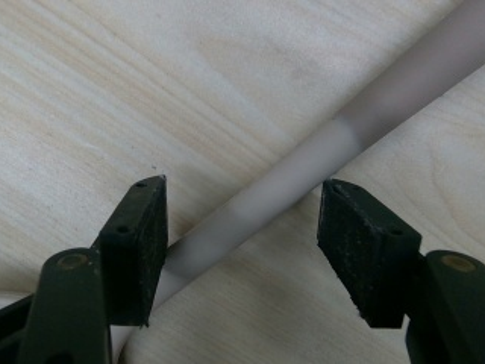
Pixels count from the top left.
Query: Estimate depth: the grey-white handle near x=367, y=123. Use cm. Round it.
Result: about 11 cm
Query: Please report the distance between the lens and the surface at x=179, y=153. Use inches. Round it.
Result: about 5 in
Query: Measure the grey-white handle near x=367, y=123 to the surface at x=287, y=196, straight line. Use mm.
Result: about 35 mm
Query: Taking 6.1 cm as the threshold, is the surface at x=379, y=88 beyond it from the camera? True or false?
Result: true
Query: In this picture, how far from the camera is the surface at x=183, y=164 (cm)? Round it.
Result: about 11 cm
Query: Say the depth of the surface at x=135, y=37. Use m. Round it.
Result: about 0.11 m
